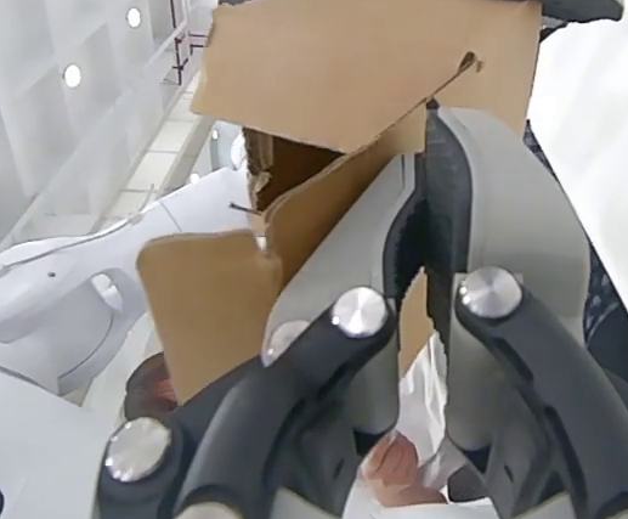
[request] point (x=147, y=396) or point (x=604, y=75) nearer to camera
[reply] point (x=604, y=75)
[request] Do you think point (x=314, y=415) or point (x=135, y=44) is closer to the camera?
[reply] point (x=314, y=415)
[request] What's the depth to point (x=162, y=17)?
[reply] 6734 millimetres
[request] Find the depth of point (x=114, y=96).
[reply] 6170 millimetres
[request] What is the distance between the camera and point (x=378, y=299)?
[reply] 88 millimetres
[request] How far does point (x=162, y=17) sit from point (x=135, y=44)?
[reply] 603 millimetres
